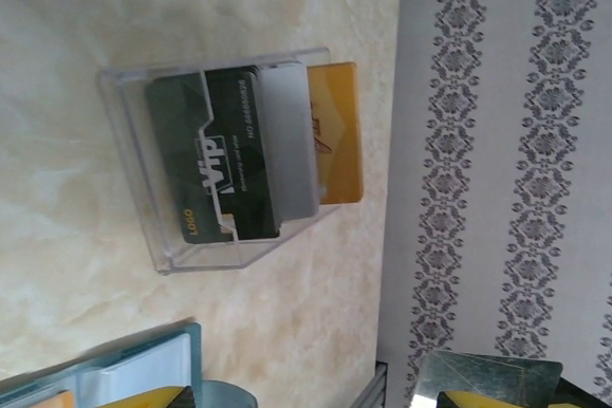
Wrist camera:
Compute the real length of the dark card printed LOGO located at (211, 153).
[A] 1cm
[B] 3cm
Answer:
[B]
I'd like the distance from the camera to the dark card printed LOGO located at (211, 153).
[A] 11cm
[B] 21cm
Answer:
[B]
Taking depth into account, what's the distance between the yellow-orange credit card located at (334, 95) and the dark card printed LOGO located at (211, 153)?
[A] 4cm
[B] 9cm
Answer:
[B]
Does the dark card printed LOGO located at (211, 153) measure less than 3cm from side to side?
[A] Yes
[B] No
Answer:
[A]
